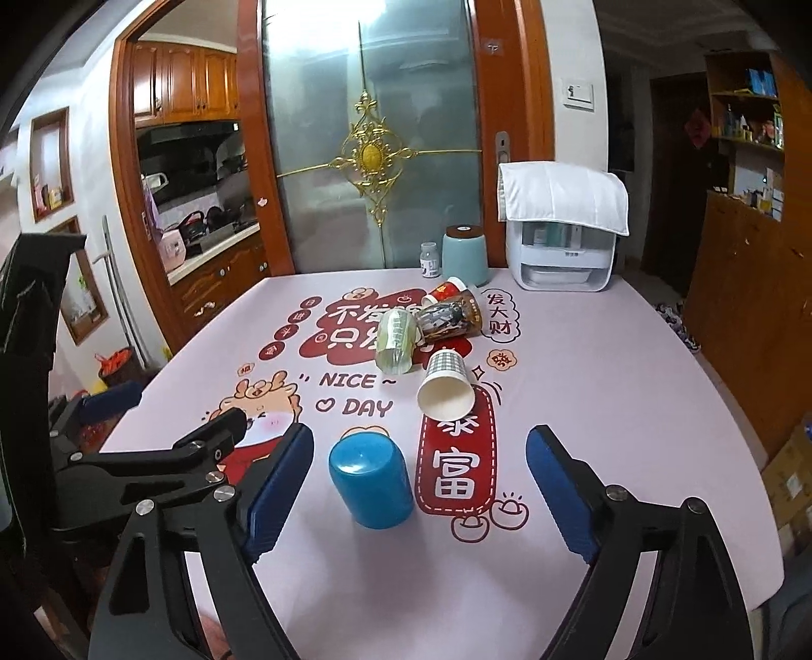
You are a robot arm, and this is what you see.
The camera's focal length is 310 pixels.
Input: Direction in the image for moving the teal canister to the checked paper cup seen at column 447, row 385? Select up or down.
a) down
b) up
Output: a) down
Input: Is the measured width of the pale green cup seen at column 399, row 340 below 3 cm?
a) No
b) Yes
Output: a) No
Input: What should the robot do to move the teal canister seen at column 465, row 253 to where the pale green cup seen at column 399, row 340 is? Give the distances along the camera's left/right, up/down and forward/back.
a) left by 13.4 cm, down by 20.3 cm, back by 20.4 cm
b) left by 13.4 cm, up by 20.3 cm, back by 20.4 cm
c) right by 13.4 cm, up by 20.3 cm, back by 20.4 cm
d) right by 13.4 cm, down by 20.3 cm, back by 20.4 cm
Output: a) left by 13.4 cm, down by 20.3 cm, back by 20.4 cm
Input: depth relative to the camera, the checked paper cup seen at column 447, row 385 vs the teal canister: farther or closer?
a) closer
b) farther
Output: a) closer
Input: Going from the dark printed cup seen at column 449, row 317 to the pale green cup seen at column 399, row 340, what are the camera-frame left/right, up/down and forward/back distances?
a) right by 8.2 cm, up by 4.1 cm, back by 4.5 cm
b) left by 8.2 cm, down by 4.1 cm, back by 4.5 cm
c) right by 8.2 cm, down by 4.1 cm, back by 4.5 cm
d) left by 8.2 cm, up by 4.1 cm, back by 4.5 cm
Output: b) left by 8.2 cm, down by 4.1 cm, back by 4.5 cm
